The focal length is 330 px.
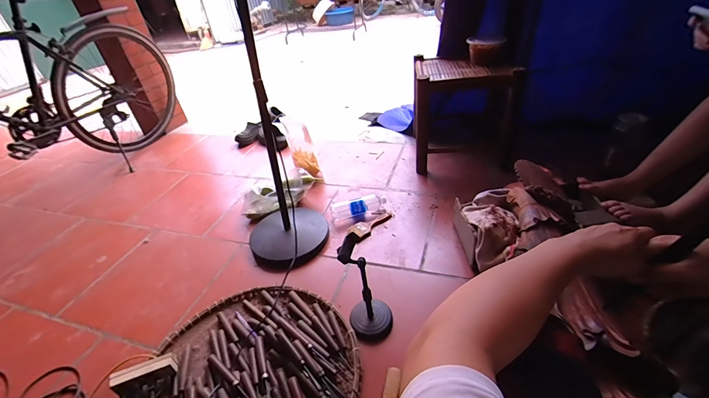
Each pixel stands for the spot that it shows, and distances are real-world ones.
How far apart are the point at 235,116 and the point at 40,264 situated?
1.291 metres

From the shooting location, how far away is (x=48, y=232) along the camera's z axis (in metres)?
1.374

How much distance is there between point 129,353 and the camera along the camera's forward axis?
0.866m

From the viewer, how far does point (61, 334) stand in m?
0.932

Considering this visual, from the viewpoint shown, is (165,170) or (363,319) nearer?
(363,319)

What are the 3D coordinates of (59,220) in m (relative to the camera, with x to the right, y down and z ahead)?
(-1.289, 0.093, 1.433)

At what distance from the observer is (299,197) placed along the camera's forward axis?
1.308 metres

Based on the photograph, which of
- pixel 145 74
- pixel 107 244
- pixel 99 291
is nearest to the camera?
pixel 99 291

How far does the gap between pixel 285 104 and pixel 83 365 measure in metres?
2.035

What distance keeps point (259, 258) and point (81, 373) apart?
514 millimetres

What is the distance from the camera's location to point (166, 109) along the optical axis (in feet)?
6.776

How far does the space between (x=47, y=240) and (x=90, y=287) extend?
18.70 inches

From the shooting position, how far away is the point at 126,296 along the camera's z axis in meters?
1.037

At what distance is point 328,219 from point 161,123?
149.3 cm

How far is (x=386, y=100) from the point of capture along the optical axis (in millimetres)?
2229

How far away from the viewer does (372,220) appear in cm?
117.4

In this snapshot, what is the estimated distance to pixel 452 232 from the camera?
1.073m

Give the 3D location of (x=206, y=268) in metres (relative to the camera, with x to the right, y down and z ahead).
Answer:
(-0.487, 0.230, 1.080)

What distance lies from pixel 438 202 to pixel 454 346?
100.2 cm

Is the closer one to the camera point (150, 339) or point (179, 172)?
point (150, 339)

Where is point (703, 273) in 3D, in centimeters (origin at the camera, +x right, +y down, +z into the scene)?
(37.4, 8.0, 35.2)

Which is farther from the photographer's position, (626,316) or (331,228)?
(331,228)

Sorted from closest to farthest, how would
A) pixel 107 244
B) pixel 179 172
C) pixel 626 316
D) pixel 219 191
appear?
1. pixel 626 316
2. pixel 107 244
3. pixel 219 191
4. pixel 179 172
